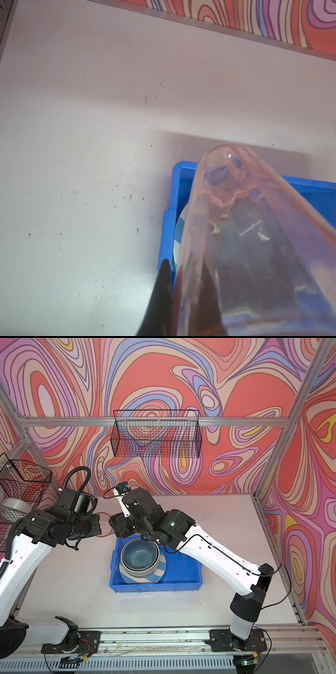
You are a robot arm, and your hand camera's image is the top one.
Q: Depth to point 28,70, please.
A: Point 28,70 sits about 396 millimeters away.
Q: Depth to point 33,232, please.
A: Point 33,232 sits about 354 millimeters away.
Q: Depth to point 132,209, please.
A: Point 132,209 sits about 382 millimeters away.
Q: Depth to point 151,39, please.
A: Point 151,39 sits about 445 millimeters away.
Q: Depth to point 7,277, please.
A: Point 7,277 sits about 339 millimeters away.
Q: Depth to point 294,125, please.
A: Point 294,125 sits about 460 millimeters away.
